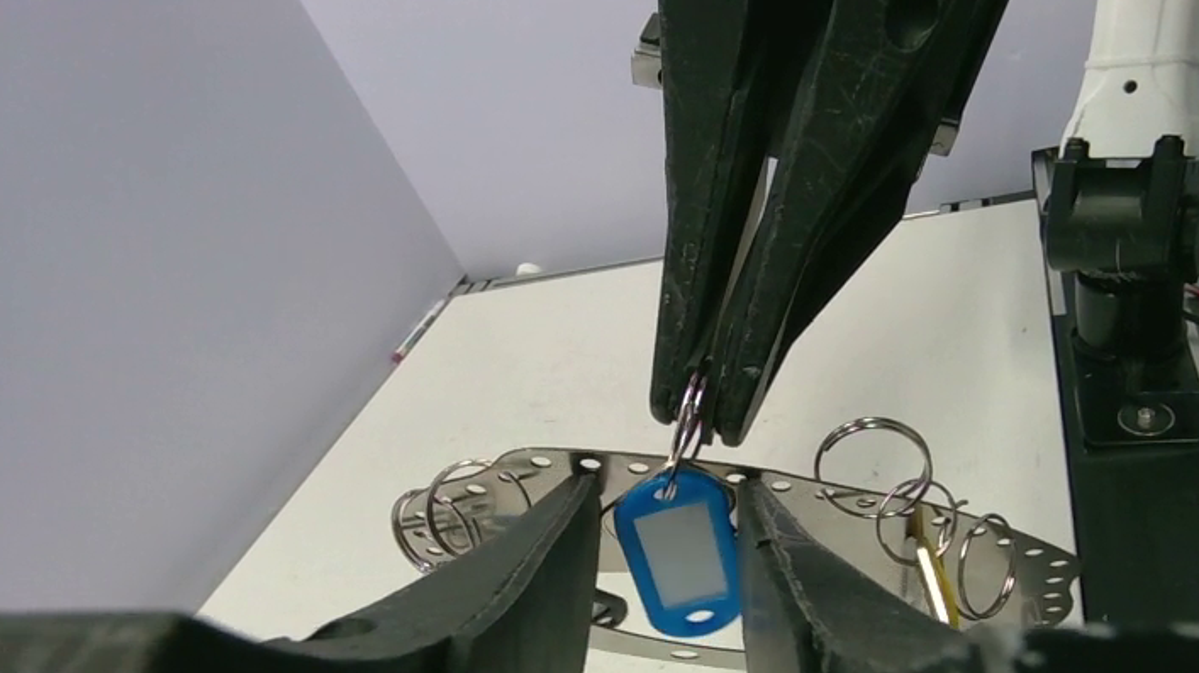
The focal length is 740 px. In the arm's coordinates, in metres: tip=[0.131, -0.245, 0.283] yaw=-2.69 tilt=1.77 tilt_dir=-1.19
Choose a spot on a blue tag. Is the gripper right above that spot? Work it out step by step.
Blue tag: pixel (672, 529)
Where the gripper would land: (665, 490)
Gap right in the image ≈ 0.001 m
Gap up in the image ≈ -0.006 m
Image right, in the arm's axes = (cos(yaw), sin(yaw)) = (cos(-2.69), sin(-2.69)) = (-0.900, -0.436)
Image up, in the arm's axes = (-sin(yaw), cos(yaw)) = (0.436, -0.900)
Move = gap right · image right + gap up · image up = 0.001 · (-0.900, -0.436) + (-0.006) · (0.436, -0.900) = (-0.004, 0.005) m
Goal = tip + move = (0.131, -0.245) + (-0.004, 0.005) = (0.127, -0.240) m
Length of the move = √((-0.004)² + 0.005²) = 0.006 m
Lined up (within 0.02 m)? 0.006 < 0.02, so yes
